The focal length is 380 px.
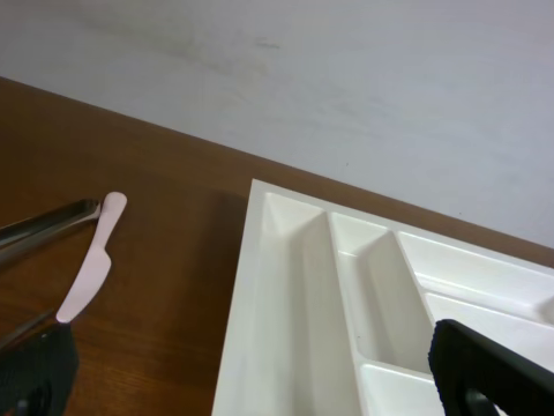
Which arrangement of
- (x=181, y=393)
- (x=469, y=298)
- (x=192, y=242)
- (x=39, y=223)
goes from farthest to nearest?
(x=469, y=298) > (x=192, y=242) > (x=39, y=223) > (x=181, y=393)

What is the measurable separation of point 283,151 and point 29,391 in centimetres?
57.6

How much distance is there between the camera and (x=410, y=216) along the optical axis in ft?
2.04

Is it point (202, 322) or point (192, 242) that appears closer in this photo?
point (202, 322)

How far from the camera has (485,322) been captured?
38.4cm

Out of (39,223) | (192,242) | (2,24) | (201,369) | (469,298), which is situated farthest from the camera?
(2,24)

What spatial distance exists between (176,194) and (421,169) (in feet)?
1.35

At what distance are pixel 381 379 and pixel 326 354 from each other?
0.04 metres

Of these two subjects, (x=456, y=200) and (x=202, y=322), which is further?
(x=456, y=200)

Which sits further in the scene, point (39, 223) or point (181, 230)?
point (181, 230)

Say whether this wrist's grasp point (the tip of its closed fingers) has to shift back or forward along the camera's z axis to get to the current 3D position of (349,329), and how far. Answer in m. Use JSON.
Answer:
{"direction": "forward", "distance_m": 0.188}

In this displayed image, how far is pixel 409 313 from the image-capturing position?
1.161ft

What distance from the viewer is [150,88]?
58.7 centimetres

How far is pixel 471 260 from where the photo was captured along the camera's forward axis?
46.3cm

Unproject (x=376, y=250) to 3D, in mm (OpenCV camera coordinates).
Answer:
(116, 49, 447)

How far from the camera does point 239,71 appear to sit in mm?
571

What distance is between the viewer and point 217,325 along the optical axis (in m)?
0.31

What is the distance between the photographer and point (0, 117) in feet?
1.55

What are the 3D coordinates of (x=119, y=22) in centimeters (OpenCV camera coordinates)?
(-23.6, -27.7, 54.5)

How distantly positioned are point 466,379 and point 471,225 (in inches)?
26.00

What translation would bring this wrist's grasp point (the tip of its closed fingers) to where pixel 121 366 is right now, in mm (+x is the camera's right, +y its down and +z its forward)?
(-101, 75, 155)

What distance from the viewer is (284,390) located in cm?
27.6

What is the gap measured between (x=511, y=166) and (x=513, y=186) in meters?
0.04

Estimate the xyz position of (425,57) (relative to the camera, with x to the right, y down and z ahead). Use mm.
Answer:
(214, -218, 553)

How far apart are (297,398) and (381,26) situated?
0.49 meters

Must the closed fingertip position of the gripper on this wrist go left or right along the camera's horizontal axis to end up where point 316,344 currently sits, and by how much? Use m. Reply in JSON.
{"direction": "right", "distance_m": 0.039}

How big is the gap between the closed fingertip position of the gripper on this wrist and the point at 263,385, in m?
0.20
